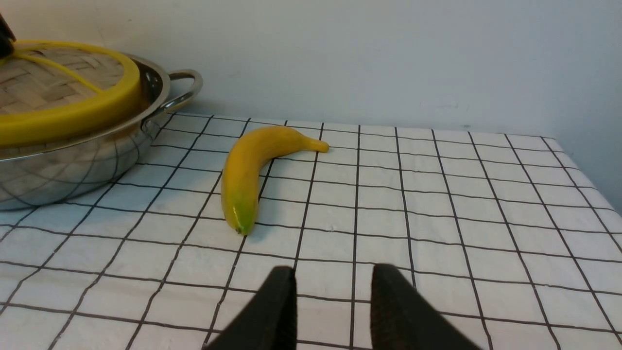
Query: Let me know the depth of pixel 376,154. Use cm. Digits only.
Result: 51.8
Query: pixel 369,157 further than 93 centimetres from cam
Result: nope
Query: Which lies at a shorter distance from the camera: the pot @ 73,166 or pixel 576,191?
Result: pot @ 73,166
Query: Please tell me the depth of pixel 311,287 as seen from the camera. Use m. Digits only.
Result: 0.338
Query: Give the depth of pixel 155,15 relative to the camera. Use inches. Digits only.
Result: 20.8
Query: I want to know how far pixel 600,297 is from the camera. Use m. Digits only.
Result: 0.338
